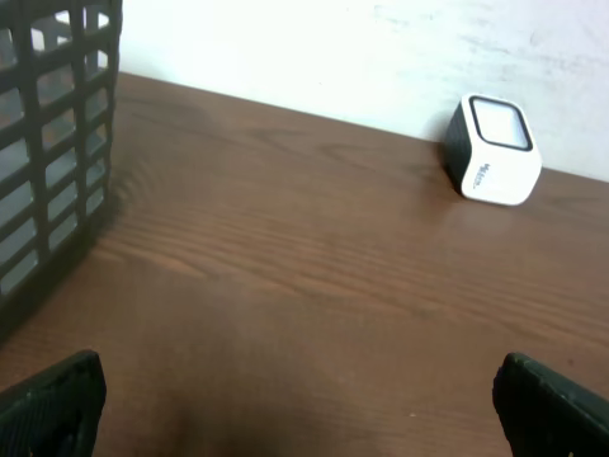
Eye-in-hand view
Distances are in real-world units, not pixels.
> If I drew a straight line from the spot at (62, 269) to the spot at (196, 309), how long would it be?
3.9 in
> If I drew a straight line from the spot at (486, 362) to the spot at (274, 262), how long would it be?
6.9 in
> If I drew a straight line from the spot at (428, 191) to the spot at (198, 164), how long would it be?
10.4 in
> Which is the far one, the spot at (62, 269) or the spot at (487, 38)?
the spot at (487, 38)
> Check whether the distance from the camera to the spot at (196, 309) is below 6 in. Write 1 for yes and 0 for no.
0
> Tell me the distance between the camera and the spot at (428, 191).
19.2 in
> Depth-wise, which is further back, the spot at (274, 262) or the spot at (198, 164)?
the spot at (198, 164)
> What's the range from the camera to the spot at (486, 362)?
11.9 in
